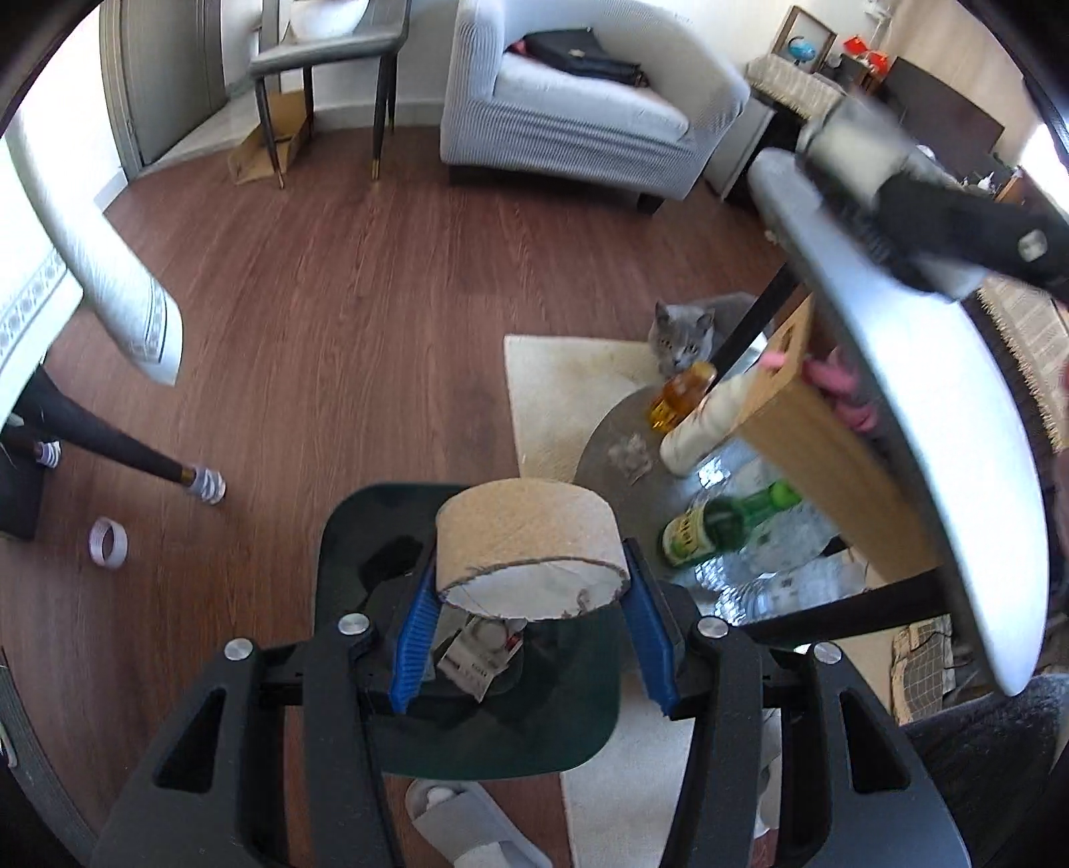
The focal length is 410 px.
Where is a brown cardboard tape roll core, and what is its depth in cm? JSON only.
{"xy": [528, 548], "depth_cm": 8.6}
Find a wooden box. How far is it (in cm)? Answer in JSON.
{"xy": [802, 428], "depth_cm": 24.6}
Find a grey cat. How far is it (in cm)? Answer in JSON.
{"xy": [682, 334], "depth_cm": 59.7}
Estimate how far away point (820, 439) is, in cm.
23.9
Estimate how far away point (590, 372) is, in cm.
73.3
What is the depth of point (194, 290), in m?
0.65
